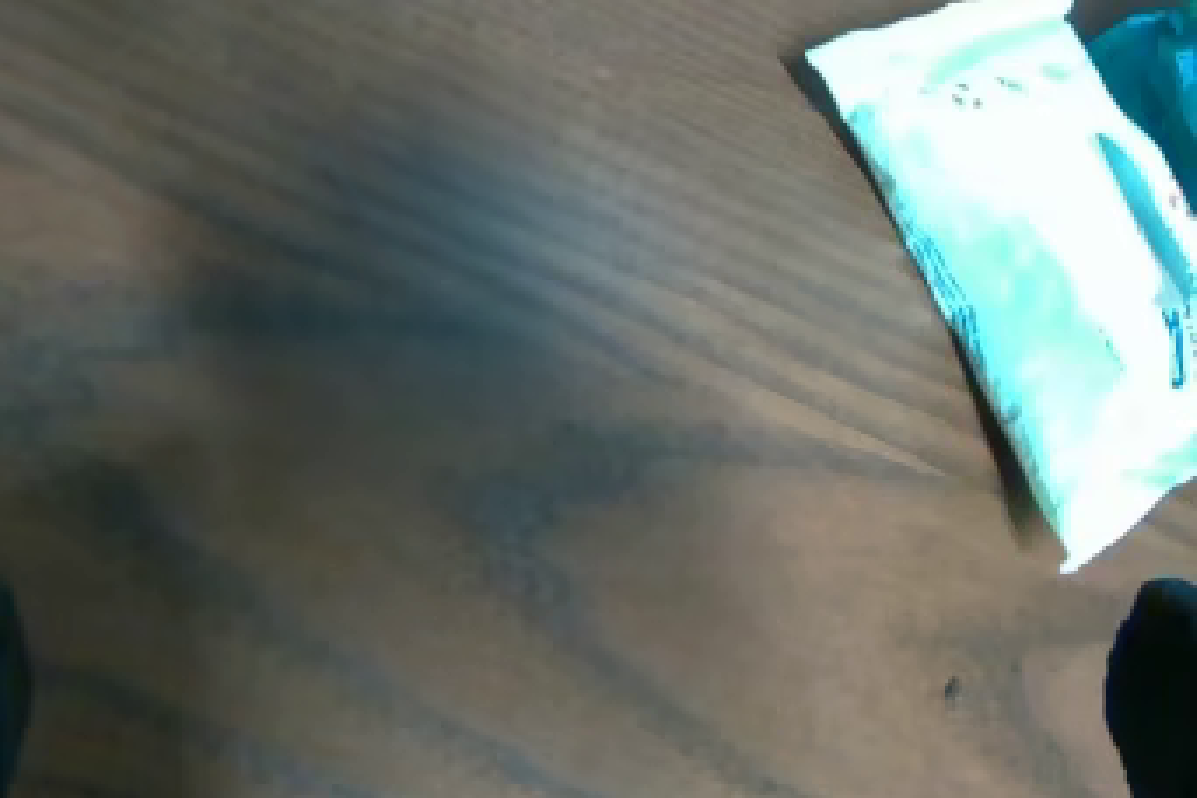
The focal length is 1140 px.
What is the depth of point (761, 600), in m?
0.219
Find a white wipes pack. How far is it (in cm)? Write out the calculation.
Position in the image: (1055, 239)
Edges: (938, 11), (1176, 483)
Size in the image = √((1176 - 938)² + (483 - 11)²) = 529 px
Real size ≈ 11.5 cm
Depth = focal length × real size / size in the image = 1140 × 11.5 / 529 = 24.8 cm
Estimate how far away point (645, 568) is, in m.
0.213
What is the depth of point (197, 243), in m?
0.200
